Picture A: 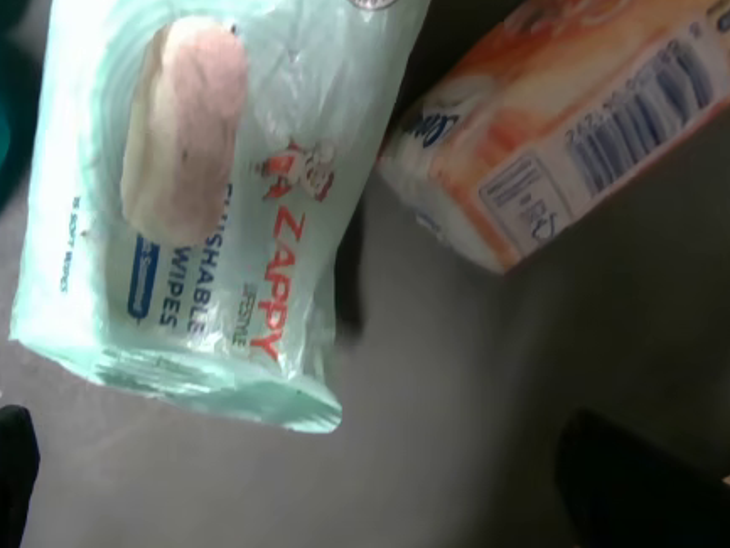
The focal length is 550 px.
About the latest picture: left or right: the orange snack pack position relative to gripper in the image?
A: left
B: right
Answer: B: right
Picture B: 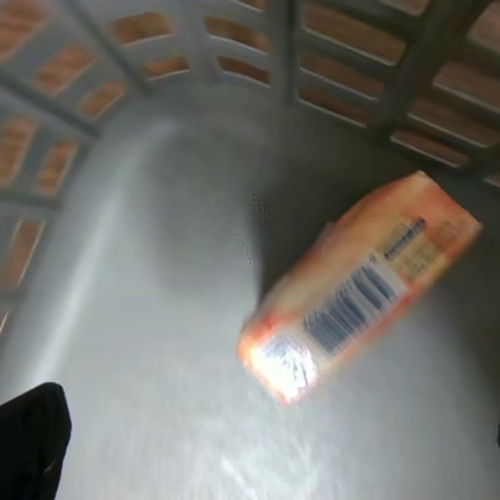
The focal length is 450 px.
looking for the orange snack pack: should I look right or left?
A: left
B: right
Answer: B: right
